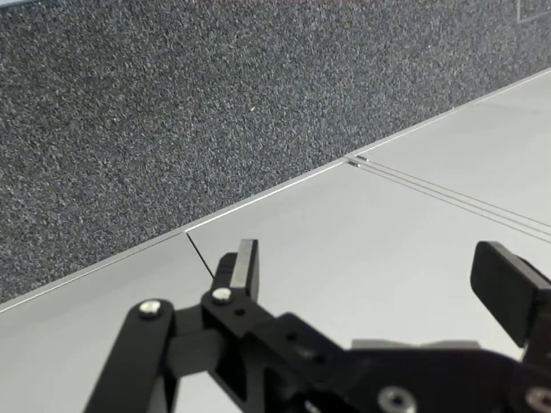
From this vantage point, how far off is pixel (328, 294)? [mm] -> 831 millimetres
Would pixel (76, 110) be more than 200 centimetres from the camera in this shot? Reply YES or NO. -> NO
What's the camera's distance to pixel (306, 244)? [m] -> 1.017 metres
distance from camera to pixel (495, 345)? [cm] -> 62.3 centimetres
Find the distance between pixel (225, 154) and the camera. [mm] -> 1291 millimetres
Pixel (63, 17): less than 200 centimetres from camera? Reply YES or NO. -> YES
